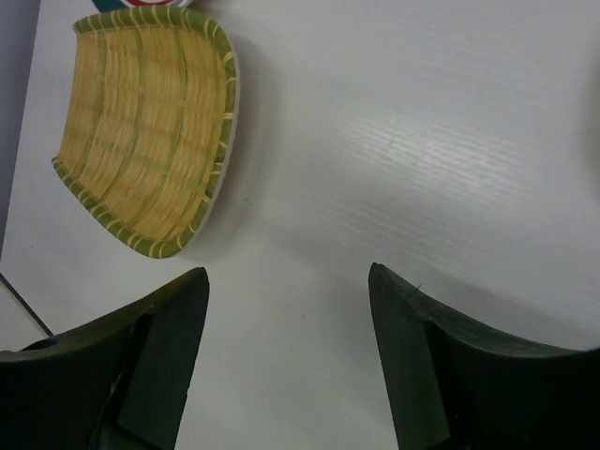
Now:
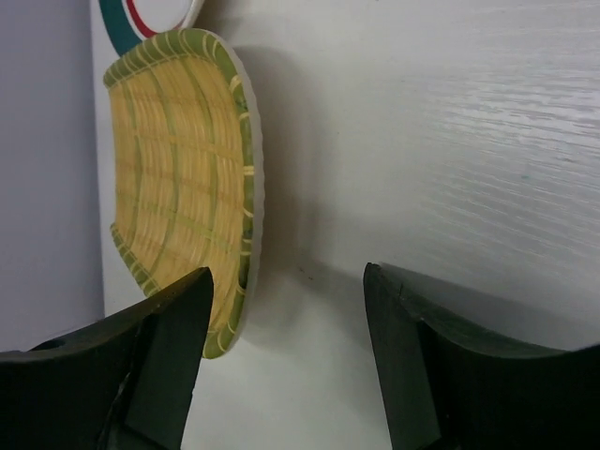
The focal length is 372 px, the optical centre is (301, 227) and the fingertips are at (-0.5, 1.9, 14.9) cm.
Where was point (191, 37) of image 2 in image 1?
[193, 17]
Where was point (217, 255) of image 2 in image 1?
[172, 187]
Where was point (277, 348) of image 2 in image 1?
[215, 264]
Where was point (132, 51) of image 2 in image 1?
[124, 10]
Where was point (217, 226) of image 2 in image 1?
[176, 165]
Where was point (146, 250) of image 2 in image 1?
[96, 181]
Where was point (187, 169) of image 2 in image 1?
[151, 117]
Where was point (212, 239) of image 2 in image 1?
[168, 175]
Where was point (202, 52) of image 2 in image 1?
[201, 29]
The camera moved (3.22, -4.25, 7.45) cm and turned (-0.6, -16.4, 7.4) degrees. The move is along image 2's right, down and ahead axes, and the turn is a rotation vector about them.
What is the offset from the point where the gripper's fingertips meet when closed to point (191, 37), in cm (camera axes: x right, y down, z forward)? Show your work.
In image 1: (193, 17)
Lens distortion: small
Without the rotation = (193, 17) rotated by (0.6, 16.4, -7.4) degrees = (277, 31)
Disparity in x = 277 − 191 = 86 px
Pixels from centre = 277 − 301 = -24 px
Depth = (focal length × move right − pixels from centre × move ahead) ÷ disparity = (372 × 3.22 − (-24) × 7.45) ÷ 86 = (1197.84 − (-178.8)) ÷ 86 = 1376.64 ÷ 86 = 16.0 cm
Right of the camera = (x − centre x) × depth ÷ focal length = (191 − 301) × 16.0 ÷ 372 = -4.7 cm
Down from the camera = (y − centre y) × depth ÷ focal length = (37 − 227) × 16.0 ÷ 372 = -8.2 cm
From the fingertips = (right, down, depth) − fingertips = (-4.7, -8.2, 16.0) − (-0.5, 1.9, 14.9) = (-4.2, -10.1, 1.1) cm
Would the fingertips close on that exact spot? no
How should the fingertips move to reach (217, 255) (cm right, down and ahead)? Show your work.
In image 1: (172, 187)
Lens distortion: small
Without the rotation = (172, 187) rotated by (0.6, 16.4, -7.4) degrees = (279, 195)
Disparity in x = 279 − 217 = 62 px
Pixels from centre = 279 − 301 = -22 px
Depth = (focal length × move right − pixels from centre × move ahead) ÷ disparity = (372 × 3.22 − (-22) × 7.45) ÷ 62 = (1197.84 − (-163.9)) ÷ 62 = 1361.74 ÷ 62 = 22.0 cm
Right of the camera = (x − centre x) × depth ÷ focal length = (217 − 301) × 22.0 ÷ 372 = -5.0 cm
Down from the camera = (y − centre y) × depth ÷ focal length = (255 − 227) × 22.0 ÷ 372 = 1.7 cm
From the fingertips = (right, down, depth) − fingertips = (-5.0, 1.7, 22.0) − (-0.5, 1.9, 14.9) = (-4.5, -0.2, 7.1) cm
Would the fingertips close on that exact spot? no
